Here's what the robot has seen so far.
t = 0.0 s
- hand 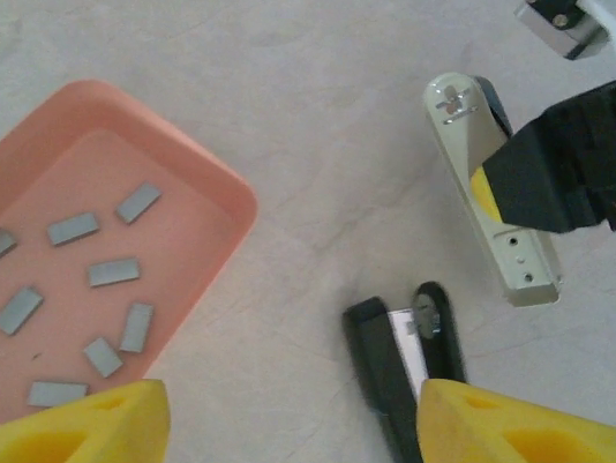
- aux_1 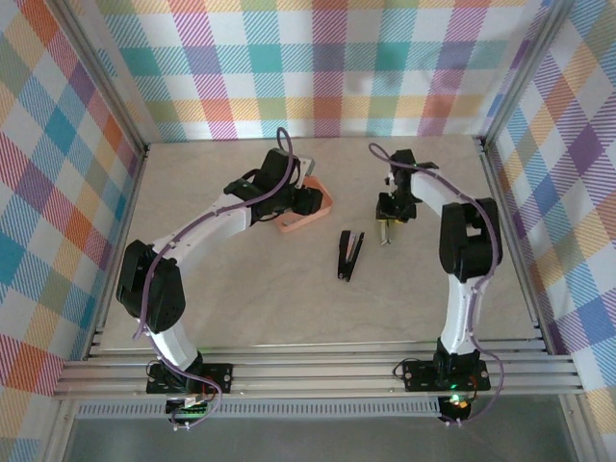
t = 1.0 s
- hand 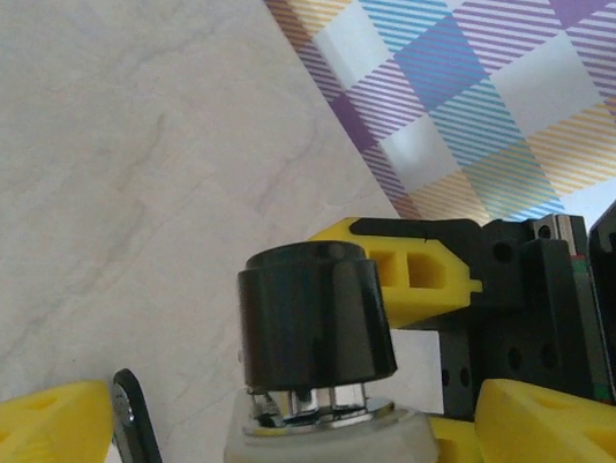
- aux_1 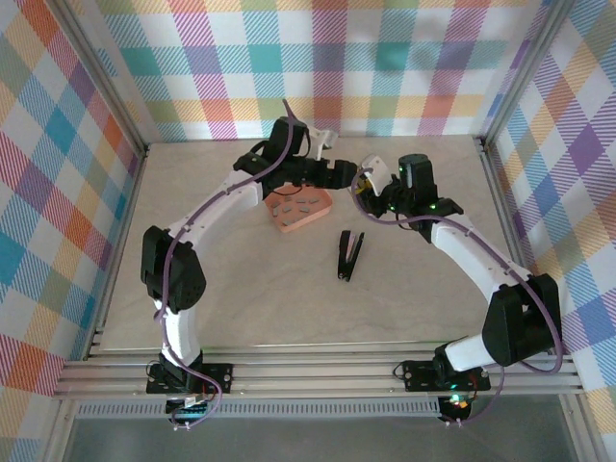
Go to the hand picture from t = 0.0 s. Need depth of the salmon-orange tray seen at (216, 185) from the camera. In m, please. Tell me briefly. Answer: About 0.27 m.
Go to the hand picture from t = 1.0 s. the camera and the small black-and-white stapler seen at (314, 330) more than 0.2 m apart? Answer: No.
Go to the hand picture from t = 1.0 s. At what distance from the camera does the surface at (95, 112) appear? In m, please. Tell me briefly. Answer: 0.37 m or so.
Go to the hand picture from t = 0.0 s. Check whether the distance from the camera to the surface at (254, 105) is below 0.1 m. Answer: No.
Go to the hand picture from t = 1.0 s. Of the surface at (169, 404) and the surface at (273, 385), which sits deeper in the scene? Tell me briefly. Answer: The surface at (169, 404) is farther.
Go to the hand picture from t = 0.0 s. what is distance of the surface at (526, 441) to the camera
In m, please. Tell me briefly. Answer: Estimated at 0.07 m.
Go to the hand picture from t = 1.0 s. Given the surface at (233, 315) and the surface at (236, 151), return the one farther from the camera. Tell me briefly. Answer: The surface at (236, 151) sits farther back.
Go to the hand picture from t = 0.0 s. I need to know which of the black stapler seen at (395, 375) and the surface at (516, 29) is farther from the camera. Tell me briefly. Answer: The surface at (516, 29) is further away.
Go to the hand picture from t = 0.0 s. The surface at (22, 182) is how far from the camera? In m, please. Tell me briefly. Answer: The depth is 0.25 m.
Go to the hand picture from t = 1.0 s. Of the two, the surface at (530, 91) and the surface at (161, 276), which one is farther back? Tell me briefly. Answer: The surface at (530, 91) is further.
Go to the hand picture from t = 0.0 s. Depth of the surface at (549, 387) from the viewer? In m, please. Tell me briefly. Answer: The camera is 0.32 m from the surface at (549, 387).
